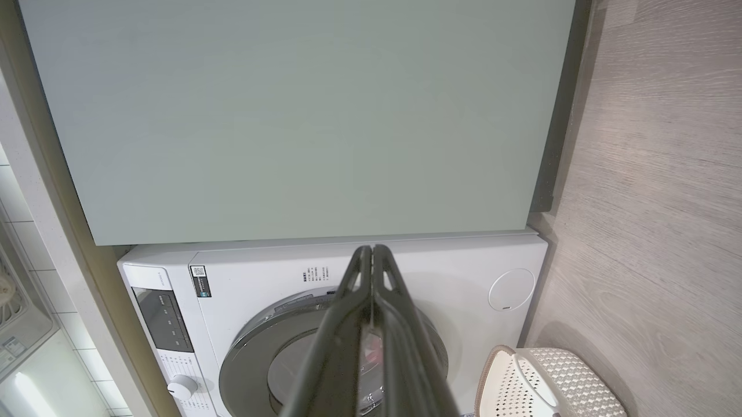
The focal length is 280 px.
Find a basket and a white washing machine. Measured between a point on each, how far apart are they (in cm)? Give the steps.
Basket: pixel (539, 383), depth ~ 49.4 cm
White washing machine: pixel (230, 299), depth ~ 54.3 cm
Difference in the image plane ~ 58.9 cm
Depth difference = 54.3 - 49.4 = 4.9 cm
Distance = sqrt(difference in the image plane**2 + depth difference**2) = sqrt(58.9**2 + 4.9**2) = 59.1 cm
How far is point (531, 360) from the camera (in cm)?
52.5
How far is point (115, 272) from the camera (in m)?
0.527
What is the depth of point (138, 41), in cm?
38.1
